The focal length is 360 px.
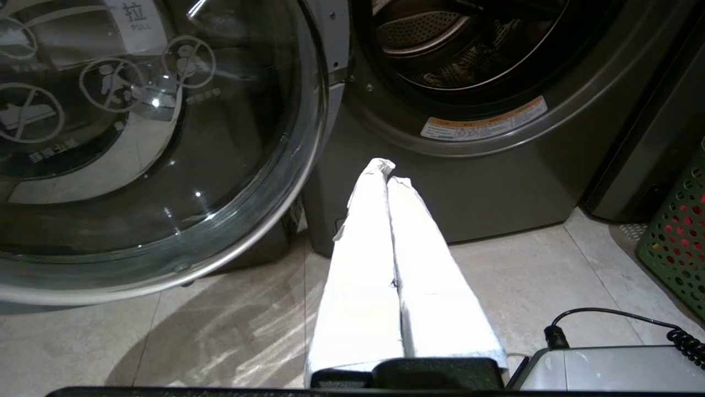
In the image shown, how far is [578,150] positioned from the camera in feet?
2.299

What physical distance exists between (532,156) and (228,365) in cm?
71.2

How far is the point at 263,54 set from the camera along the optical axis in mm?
412

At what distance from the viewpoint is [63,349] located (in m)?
0.720

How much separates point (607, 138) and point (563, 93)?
0.157 m

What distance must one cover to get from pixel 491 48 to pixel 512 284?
59.3 centimetres

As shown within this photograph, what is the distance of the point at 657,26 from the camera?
552mm

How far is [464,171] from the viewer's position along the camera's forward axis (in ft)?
2.246

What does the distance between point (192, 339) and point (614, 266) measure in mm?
929

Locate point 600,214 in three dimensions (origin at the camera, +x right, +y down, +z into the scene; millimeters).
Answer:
(610, 37, 866)

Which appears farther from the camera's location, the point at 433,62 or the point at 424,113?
the point at 433,62

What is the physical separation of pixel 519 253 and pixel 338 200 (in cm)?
45.8

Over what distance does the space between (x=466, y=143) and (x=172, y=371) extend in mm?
704

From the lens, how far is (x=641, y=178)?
0.769m

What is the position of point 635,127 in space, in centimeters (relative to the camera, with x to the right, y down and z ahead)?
(58.1, -14.6, 72.0)

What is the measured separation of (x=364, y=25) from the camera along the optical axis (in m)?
0.511

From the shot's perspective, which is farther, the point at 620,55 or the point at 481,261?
the point at 481,261

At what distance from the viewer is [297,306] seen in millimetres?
764

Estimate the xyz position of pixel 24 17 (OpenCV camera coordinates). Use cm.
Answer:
(-28.6, -15.8, 31.2)

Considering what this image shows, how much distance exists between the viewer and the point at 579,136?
2.213ft
